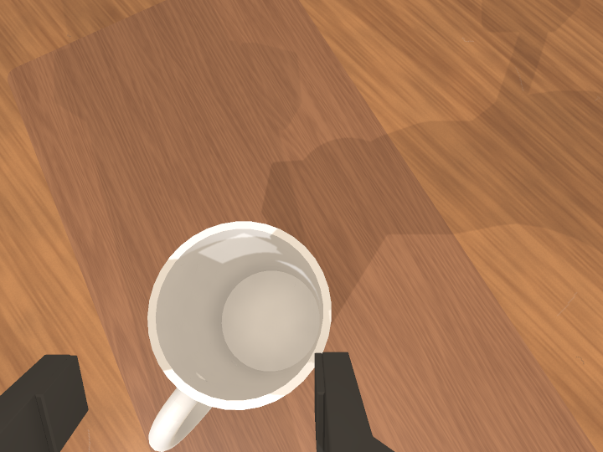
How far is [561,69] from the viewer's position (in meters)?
0.295

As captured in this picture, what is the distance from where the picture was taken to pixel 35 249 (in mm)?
272

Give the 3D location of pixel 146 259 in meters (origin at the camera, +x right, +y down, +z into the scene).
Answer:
(-0.103, 0.022, 0.268)

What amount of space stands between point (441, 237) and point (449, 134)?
76 mm

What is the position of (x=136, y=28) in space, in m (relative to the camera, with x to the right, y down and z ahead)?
(-0.131, -0.156, 0.316)

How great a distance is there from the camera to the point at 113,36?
315 mm

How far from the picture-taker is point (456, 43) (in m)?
0.304

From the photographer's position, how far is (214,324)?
0.766 ft

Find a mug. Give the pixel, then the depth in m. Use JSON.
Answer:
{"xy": [234, 323], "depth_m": 0.251}

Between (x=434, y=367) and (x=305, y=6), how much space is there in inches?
11.08

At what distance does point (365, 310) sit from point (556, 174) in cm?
16.2

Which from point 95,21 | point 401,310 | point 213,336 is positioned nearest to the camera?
point 213,336

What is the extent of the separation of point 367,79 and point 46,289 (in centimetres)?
26.7

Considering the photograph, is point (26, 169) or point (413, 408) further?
point (26, 169)

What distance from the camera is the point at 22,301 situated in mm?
263

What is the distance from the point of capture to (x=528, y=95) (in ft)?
0.953

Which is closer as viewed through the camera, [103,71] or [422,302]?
[422,302]

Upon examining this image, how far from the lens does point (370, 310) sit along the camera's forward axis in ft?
0.834
